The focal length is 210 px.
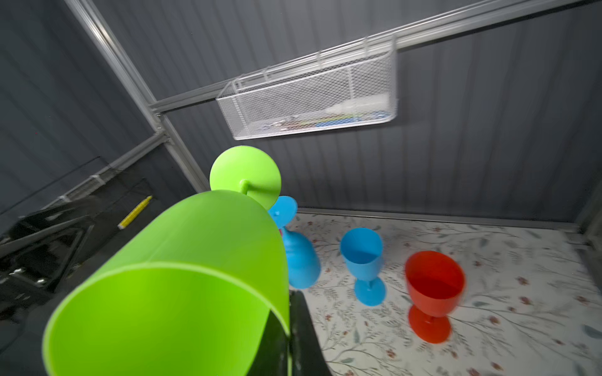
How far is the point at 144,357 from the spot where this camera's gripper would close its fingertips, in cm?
6.4

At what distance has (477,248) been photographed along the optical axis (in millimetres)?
504

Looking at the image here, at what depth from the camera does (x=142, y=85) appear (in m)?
0.747

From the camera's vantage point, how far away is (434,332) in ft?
1.360

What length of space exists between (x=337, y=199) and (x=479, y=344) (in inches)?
18.12

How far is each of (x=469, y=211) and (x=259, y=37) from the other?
2.300 feet

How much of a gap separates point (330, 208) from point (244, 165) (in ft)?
2.143

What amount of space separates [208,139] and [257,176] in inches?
27.76

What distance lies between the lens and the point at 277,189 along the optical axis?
0.592ft

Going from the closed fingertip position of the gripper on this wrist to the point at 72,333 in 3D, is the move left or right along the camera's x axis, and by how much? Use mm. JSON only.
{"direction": "left", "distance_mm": 73}

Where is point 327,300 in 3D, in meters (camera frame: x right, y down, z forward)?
(0.095, 0.277, 0.530)

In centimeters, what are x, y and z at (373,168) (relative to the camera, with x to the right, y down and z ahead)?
(24.2, -4.1, 61.2)

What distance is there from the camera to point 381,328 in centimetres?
45.0

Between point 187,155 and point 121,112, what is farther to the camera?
point 187,155

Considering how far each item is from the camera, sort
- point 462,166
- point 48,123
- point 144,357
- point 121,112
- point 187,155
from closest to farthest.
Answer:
1. point 144,357
2. point 462,166
3. point 48,123
4. point 121,112
5. point 187,155

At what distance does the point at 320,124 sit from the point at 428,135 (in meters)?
0.268

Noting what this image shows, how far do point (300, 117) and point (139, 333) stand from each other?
46.2cm

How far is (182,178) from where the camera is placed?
0.920 m

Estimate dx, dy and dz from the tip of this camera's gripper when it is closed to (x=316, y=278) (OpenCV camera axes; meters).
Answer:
(0.054, 0.127, 0.326)

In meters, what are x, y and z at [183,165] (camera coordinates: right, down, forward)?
(-0.456, -0.070, 0.907)

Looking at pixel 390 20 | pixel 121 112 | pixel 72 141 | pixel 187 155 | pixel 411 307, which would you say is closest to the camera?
pixel 390 20

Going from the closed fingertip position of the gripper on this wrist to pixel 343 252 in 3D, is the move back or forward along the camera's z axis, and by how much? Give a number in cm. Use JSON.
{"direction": "forward", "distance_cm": 33.9}

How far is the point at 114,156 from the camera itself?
704mm

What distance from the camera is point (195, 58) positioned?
23.99 inches

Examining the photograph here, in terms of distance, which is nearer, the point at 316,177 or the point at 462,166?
the point at 462,166

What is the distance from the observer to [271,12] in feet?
1.516
